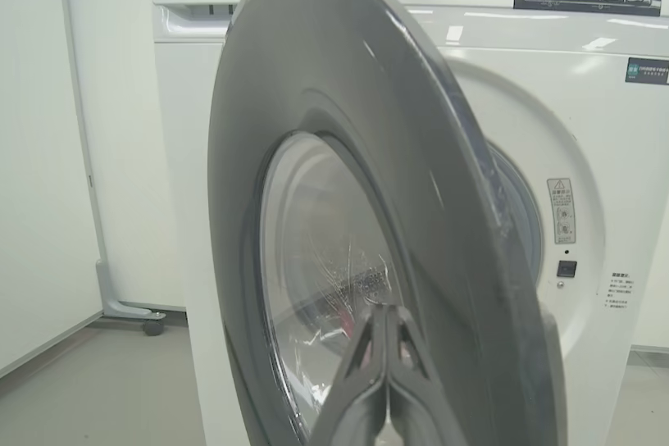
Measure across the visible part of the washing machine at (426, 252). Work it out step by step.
True size ≈ 54.5 cm
Edge pixels: (180, 252), (653, 252)
Size in the image = 653 − 180 = 473 px
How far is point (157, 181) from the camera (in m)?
0.95
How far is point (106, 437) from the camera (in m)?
0.69
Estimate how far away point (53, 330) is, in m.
0.92
